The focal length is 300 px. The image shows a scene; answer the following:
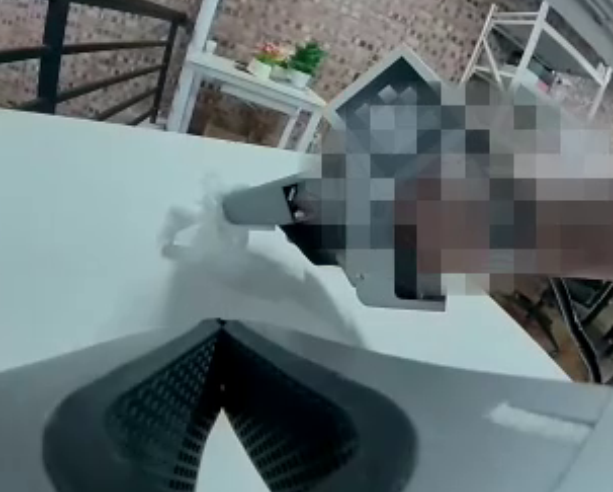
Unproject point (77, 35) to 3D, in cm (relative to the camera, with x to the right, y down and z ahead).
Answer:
(-178.1, -165.3, 160.0)

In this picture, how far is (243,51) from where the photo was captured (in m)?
1.973

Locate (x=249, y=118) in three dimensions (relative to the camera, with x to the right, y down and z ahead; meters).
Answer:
(-0.428, -1.019, 2.276)

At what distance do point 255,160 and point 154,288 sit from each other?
32.0 cm

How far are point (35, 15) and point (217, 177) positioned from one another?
2.879 metres

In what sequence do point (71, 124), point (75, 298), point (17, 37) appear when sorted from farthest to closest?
1. point (17, 37)
2. point (71, 124)
3. point (75, 298)

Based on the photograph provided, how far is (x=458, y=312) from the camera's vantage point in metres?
0.372

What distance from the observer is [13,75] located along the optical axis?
5.326ft

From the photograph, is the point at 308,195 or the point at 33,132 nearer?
the point at 308,195

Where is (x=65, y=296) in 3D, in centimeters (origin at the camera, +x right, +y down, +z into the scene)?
(-15.1, 4.1, 16.1)

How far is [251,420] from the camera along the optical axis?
102mm

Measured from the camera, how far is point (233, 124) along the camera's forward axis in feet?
7.470

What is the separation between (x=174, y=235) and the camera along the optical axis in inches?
10.06

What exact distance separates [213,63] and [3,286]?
5.392ft

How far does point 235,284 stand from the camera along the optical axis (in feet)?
0.816

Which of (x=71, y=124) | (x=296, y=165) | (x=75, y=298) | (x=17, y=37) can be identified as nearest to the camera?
(x=75, y=298)

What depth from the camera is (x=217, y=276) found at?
0.246 metres

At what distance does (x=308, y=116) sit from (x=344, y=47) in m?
0.622

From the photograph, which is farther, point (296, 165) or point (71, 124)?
point (296, 165)

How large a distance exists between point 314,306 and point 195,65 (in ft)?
4.954

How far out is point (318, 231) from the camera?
25.1 centimetres

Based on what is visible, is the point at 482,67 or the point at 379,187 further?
the point at 482,67

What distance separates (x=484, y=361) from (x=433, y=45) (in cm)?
265.2
